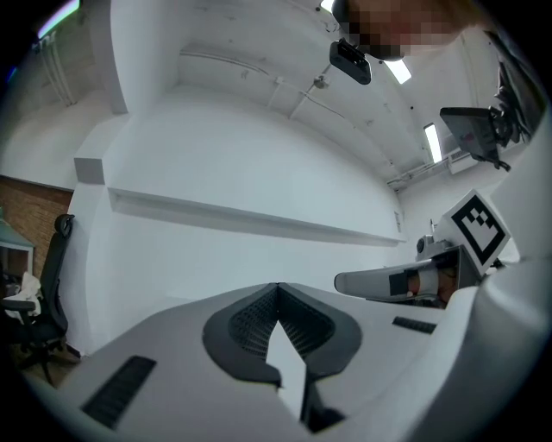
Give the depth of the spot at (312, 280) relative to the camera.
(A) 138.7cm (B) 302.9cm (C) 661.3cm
(A) 138.7cm
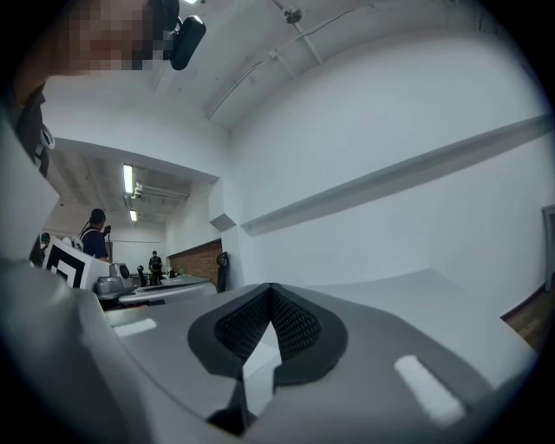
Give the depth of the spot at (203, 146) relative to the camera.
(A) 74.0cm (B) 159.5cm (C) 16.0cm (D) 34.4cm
(B) 159.5cm
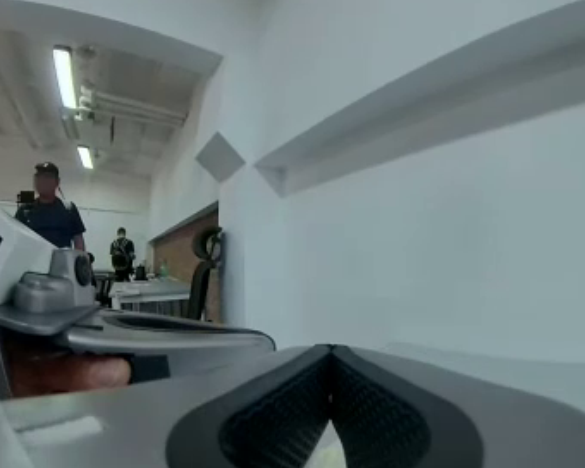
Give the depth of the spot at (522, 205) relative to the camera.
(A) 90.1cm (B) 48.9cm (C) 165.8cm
(B) 48.9cm
